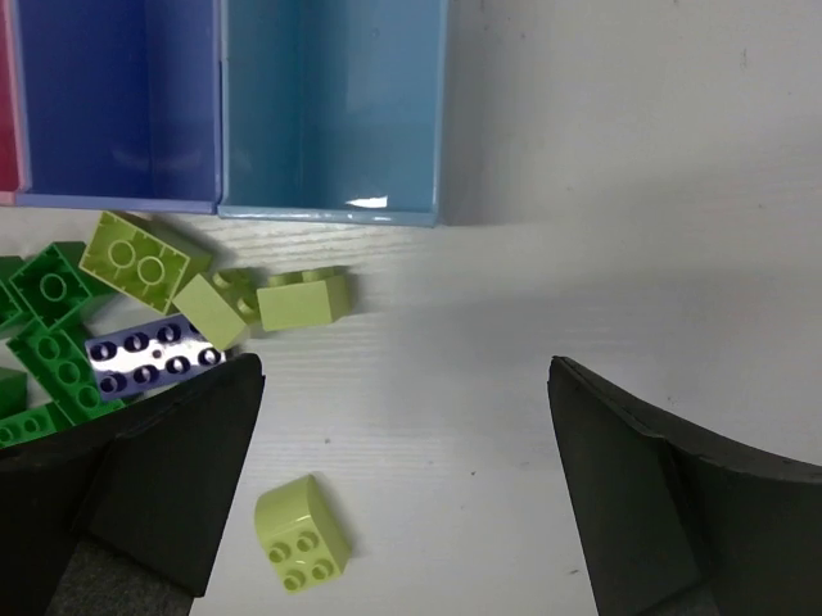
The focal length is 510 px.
(1) Does moving the purple rectangular plastic brick seen at (135, 359) a short way to the left in the image take it farther from the pale yellow-green lego seen at (301, 538)?
Solution: yes
(2) Moving the purple rectangular plastic brick seen at (135, 359) away from the photo's centre by pulling: which side is the puller on, left or right?
Solution: left
(3) Calling sorted(objects, key=lambda o: o.y) on pixel coordinates with y pointing down, which is last, the purple rectangular plastic brick seen at (135, 359) or the pale yellow-green lego seen at (301, 538)?
Solution: the pale yellow-green lego
